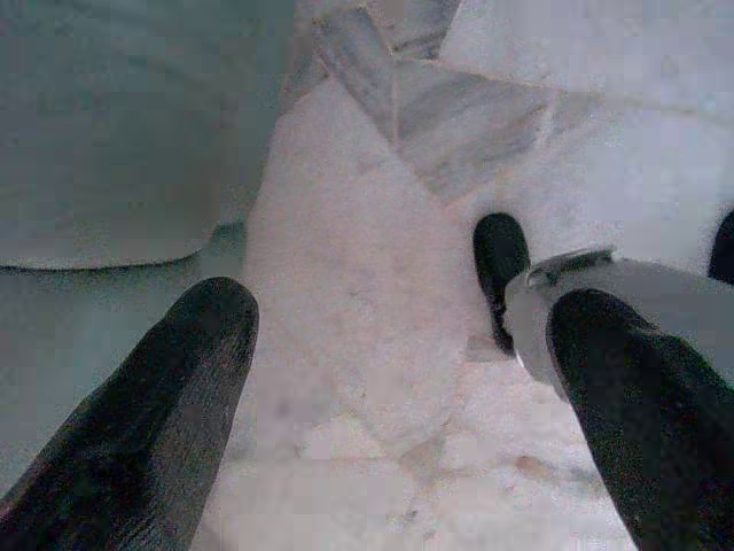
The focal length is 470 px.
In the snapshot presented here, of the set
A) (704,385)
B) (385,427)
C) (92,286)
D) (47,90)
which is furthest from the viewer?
(385,427)

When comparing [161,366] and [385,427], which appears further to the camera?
[385,427]

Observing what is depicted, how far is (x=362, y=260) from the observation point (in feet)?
2.159

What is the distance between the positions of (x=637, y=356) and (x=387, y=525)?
0.749 meters

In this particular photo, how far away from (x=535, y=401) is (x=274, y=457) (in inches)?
15.86

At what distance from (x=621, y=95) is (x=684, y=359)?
2.058ft

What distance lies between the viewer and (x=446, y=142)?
619mm

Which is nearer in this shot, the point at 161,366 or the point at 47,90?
the point at 161,366

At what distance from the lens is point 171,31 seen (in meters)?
0.249

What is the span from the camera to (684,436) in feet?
0.205

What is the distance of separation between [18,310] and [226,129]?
163 millimetres

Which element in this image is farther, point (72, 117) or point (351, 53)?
point (351, 53)

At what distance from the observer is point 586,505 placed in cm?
67.5

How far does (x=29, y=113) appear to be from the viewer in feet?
0.720

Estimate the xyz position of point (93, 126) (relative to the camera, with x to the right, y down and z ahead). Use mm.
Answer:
(-139, -75, 234)

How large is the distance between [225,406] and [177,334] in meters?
0.018

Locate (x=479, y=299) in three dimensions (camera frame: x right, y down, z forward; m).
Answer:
(0.152, 0.032, 0.646)

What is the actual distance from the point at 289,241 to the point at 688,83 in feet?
1.801

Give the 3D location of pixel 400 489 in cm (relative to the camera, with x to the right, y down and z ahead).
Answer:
(4.7, 32.4, 70.9)

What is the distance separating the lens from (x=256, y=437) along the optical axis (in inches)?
28.70

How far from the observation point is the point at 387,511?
0.719 metres

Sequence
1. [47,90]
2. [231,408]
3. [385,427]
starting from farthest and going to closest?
1. [385,427]
2. [47,90]
3. [231,408]

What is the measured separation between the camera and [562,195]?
61.3 centimetres
